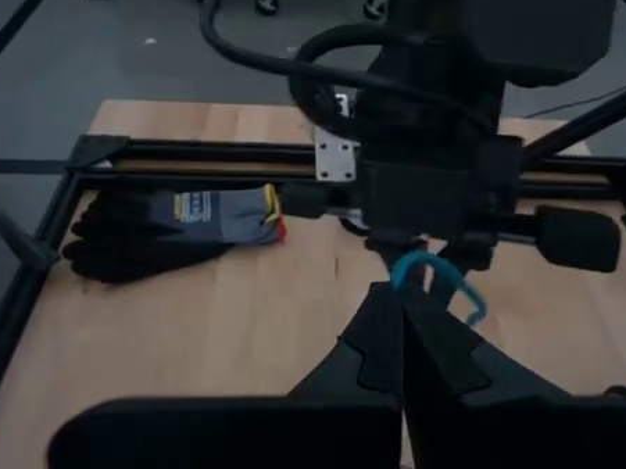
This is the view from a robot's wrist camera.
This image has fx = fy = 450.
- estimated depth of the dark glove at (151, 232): 0.49 m
